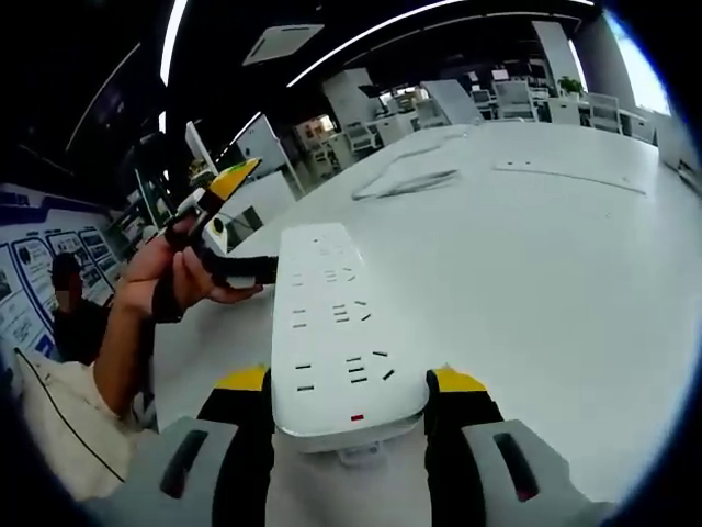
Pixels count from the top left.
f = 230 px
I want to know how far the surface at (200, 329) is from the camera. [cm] About 26.3 cm.
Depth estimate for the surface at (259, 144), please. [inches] About 85.1 in.
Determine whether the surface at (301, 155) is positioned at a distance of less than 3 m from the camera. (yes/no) No.
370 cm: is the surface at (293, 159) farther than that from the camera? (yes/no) Yes.
